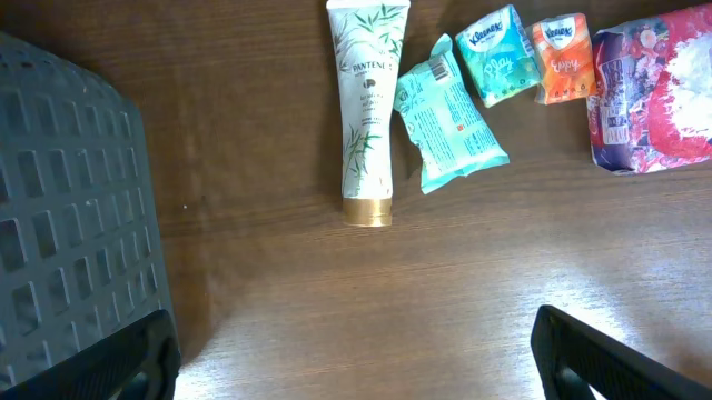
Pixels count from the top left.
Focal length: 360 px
Is 460 millimetres forward too short, in the sense that the gripper's fingertips would stop short of the teal wipes packet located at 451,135?
Answer:
no
In this photo, which way must the teal wipes packet travel vertically to reach the Pantene tube: up or down?
Answer:
up
If the Pantene tube were picked up and set down at the orange pack, which way would it have moved across the image: left or right?
Answer:
right
Lateral alignment with the teal wipes packet: which direction should the gripper move?
Answer:
right
The dark grey basket located at 82,268 left of gripper?
Answer:
yes
